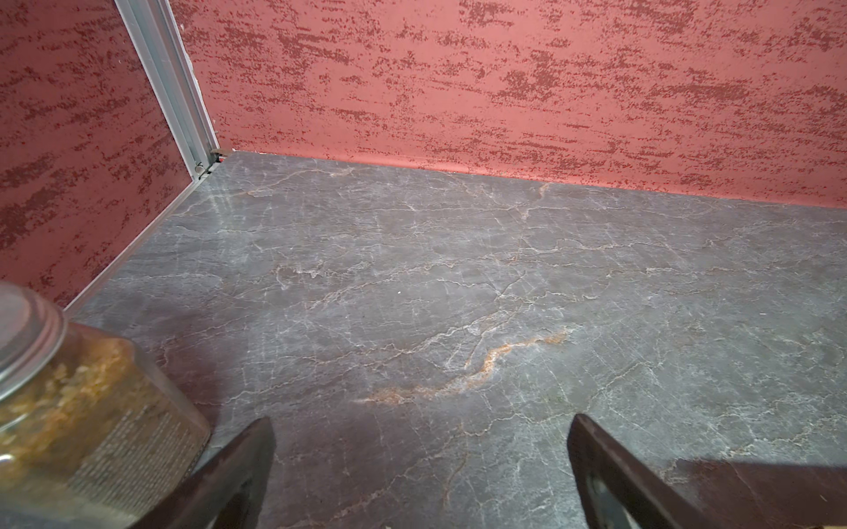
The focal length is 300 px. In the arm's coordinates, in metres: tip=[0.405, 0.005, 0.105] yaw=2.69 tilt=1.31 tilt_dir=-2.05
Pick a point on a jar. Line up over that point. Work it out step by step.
Jar: pixel (91, 412)
Going straight down, the gripper lands at: (399, 510)
Gap right in the image ≈ -0.113 m
Gap up in the image ≈ 0.011 m
Image right, in the arm's axes = (cos(yaw), sin(yaw)) = (cos(2.69), sin(2.69)) = (-0.900, 0.436)
Image up, in the arm's axes = (-sin(yaw), cos(yaw)) = (-0.436, -0.900)
Move = gap right · image right + gap up · image up = -0.113 · (-0.900, 0.436) + 0.011 · (-0.436, -0.900) = (0.097, -0.059) m
Goal = tip + move = (0.405, 0.005) + (0.097, -0.059) = (0.502, -0.054) m
Length of the move = √(0.097² + (-0.059)²) = 0.114 m
Already lined up (within 0.02 m)? 0.114 ≥ 0.02, so no
